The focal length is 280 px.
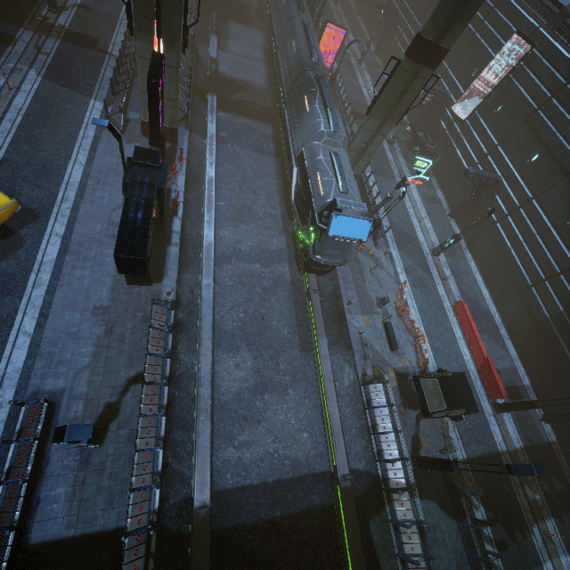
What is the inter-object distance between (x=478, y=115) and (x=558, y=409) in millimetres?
24911

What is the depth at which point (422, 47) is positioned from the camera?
15.7 metres

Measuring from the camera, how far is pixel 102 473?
1057 cm

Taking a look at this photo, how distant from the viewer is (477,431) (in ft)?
56.7

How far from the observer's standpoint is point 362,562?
1245 cm

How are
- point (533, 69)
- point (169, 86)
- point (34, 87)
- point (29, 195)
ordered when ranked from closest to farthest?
point (29, 195), point (169, 86), point (34, 87), point (533, 69)

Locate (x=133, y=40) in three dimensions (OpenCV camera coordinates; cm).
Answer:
(-1188, -1913, 2230)

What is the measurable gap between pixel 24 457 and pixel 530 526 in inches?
953

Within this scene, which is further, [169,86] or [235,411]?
[169,86]

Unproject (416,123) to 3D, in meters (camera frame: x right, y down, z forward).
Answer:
(14.38, -17.70, 31.20)

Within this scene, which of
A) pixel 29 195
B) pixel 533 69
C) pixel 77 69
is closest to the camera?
pixel 29 195

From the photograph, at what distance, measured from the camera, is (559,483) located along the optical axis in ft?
57.9

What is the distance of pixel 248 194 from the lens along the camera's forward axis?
69.3ft

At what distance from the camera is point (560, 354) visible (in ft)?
63.3

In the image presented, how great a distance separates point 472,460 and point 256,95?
109 ft

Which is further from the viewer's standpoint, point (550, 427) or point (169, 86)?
point (550, 427)

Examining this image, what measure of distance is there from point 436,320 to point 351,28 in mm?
46154

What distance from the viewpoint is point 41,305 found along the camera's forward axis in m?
12.3

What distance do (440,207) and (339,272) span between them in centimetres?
1568

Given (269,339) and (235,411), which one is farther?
(269,339)

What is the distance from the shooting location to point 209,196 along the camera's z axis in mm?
18828

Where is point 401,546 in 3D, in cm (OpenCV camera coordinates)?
(521, 1172, 1278)

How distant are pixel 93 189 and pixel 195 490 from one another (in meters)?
15.8
